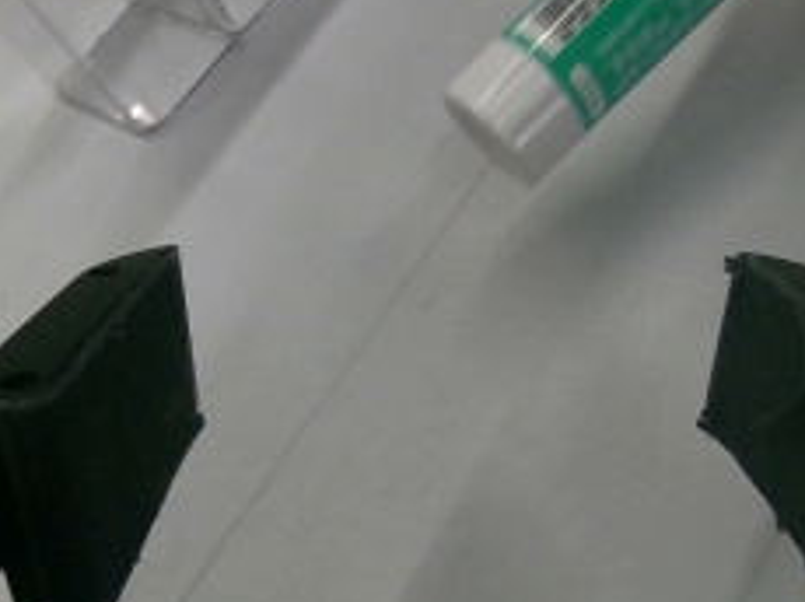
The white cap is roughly 2.4 centimetres across.
